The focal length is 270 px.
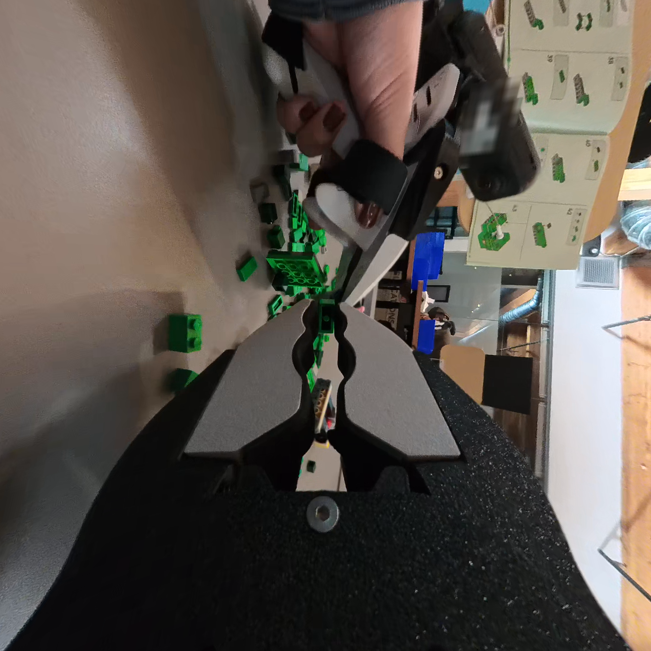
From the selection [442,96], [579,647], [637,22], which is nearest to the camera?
[579,647]

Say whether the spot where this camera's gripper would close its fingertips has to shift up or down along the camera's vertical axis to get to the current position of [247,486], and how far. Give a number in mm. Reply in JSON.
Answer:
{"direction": "down", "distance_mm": 43}

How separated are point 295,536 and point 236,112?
7.04 inches

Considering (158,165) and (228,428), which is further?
(158,165)

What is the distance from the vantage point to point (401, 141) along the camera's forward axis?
5.67 inches

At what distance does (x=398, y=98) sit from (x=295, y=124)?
6.3cm

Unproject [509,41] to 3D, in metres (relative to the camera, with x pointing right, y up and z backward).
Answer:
(0.247, 0.381, -0.366)

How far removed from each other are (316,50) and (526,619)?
21.0 cm

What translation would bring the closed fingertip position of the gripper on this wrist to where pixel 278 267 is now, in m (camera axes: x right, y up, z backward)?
(-0.032, 0.029, -0.041)

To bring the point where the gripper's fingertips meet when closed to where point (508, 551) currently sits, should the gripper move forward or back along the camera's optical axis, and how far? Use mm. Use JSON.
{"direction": "back", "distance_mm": 98}

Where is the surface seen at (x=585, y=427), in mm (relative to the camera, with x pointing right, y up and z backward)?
(2922, -1147, -3075)

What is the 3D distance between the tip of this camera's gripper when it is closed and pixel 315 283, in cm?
5.9

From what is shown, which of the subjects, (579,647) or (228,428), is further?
(228,428)

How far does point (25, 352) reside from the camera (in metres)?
0.07

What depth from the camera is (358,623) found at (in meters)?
0.04

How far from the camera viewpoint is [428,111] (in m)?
0.15

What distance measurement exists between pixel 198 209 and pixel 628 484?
4.57 m

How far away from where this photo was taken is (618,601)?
9.056ft

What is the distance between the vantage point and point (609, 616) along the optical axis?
2.78 meters

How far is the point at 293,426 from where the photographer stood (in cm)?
6.9

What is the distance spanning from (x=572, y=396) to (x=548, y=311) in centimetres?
105.9

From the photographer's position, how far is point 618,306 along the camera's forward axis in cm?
313.8

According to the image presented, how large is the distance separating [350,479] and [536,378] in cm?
417.3

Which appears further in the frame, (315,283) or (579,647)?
(315,283)

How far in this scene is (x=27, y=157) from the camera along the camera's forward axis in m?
0.07

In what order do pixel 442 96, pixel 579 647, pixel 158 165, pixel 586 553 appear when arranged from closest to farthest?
pixel 579 647, pixel 158 165, pixel 442 96, pixel 586 553

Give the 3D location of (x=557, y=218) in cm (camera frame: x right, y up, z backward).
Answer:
(36.1, 16.7, -42.6)
